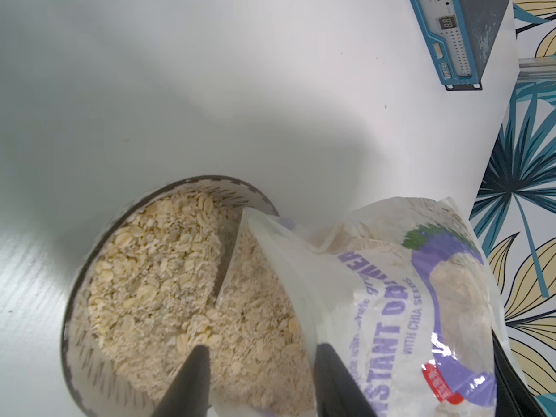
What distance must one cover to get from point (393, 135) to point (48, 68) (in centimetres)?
32.8

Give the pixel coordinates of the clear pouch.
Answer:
[413,313]

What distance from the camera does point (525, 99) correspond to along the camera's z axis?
2.287 feet

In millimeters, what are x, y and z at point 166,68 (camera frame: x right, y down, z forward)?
(-62, -72, 157)

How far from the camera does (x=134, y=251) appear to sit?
0.140 metres

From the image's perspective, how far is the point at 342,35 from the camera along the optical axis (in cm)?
25.2

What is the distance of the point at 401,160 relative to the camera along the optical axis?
1.244 feet

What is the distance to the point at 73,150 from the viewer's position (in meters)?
0.138

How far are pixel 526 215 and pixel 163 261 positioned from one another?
2.412ft

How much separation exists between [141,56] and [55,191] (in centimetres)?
7.6

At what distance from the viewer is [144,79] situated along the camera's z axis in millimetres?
151

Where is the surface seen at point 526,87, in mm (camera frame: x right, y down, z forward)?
(565, -262, 703)

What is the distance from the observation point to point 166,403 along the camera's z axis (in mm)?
71

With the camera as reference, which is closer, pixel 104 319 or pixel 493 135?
pixel 104 319

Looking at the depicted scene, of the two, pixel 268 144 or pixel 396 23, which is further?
pixel 396 23

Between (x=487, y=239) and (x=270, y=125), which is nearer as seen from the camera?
(x=270, y=125)

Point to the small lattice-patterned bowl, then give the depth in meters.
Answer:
(70, 336), 0.110 meters

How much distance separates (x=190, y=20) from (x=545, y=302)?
715mm

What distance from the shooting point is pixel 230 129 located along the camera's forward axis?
0.195 m
